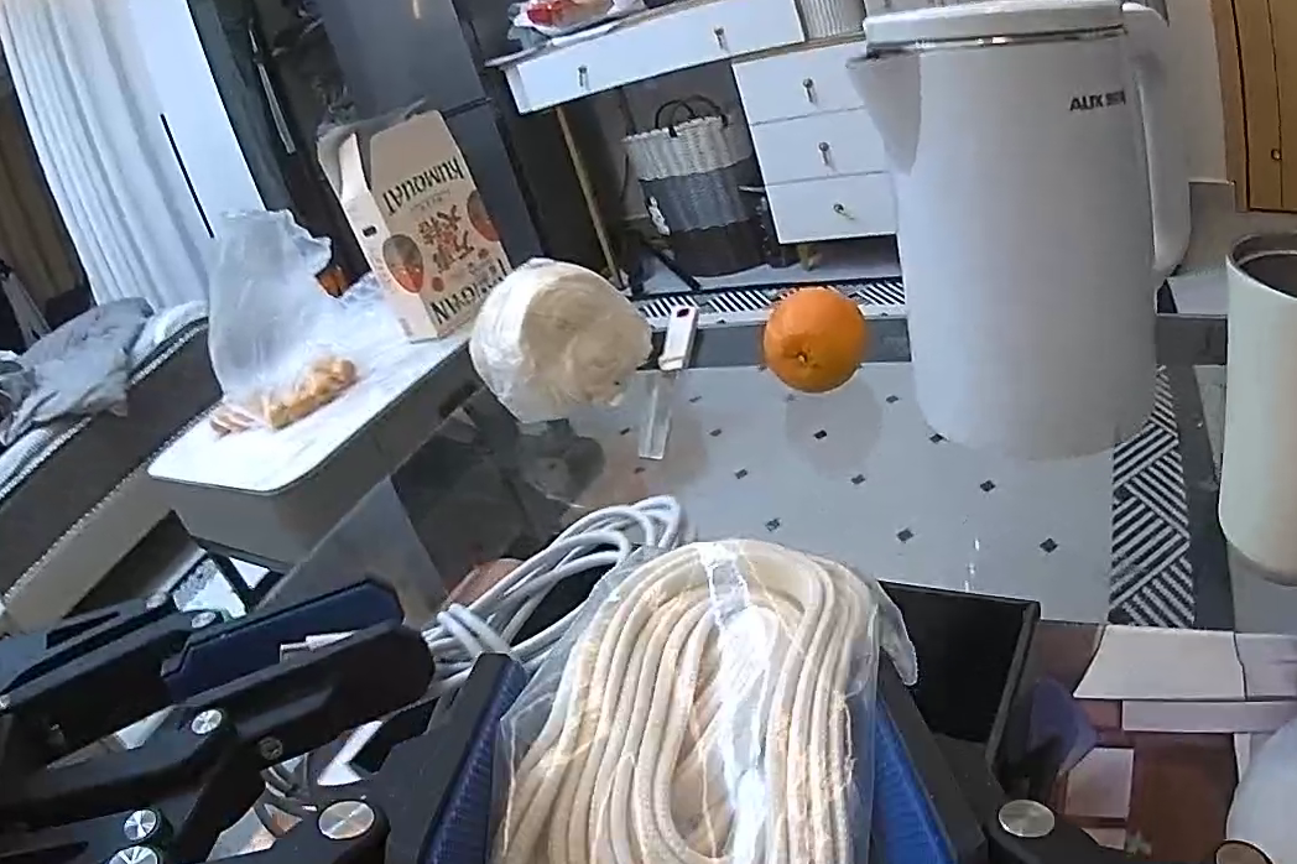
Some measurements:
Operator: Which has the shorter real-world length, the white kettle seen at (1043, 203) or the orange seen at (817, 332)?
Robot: orange
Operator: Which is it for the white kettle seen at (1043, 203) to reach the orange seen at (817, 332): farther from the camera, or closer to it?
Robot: farther
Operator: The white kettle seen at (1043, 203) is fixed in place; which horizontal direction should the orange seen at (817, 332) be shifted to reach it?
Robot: right
